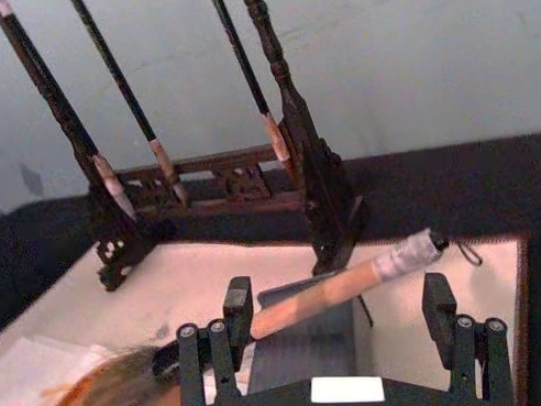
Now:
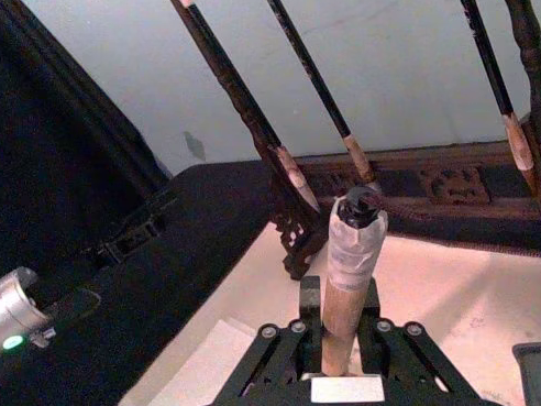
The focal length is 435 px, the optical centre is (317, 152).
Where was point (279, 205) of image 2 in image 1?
[100, 217]
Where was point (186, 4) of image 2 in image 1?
[4, 13]
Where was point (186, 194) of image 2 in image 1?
[14, 229]
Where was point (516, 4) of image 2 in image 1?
[261, 27]
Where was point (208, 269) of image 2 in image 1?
[21, 294]
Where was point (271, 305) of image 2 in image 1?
[81, 318]
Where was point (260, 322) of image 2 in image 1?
[66, 335]
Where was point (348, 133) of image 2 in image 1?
[153, 137]
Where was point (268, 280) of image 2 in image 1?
[83, 294]
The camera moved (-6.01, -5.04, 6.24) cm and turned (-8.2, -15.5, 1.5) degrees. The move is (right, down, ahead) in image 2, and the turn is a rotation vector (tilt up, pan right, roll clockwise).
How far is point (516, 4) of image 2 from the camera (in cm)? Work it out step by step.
Match in image 1: (261, 27)
Lens distortion: small
With the camera's turn undone = (261, 27) rotated by (8.2, 15.5, -1.5) degrees = (375, -44)
Shift in x = 375 - 516 = -141 px
Pixels from centre = 375 - 317 = 58 px
Depth = (focal length * move right - pixels from centre * move ahead) / shift = (435 * (-6.01) - 58 * 6.24) / (-141) = (-2614.35 - 361.92) / (-141) = -2976.27 / (-141) = 21.1 cm
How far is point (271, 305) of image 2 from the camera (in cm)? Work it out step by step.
Match in image 1: (81, 318)
Lens distortion: small
With the camera's turn undone = (81, 318) rotated by (8.2, 15.5, -1.5) degrees = (226, 241)
Shift in y = 241 - 305 = -64 px
Pixels from centre = 241 - 152 = 89 px
Depth = (focal length * move down - pixels from centre * move ahead) / shift = (435 * (-5.04) - 89 * 6.24) / (-64) = (-2192.4 - 555.36) / (-64) = -2747.76 / (-64) = 42.9 cm
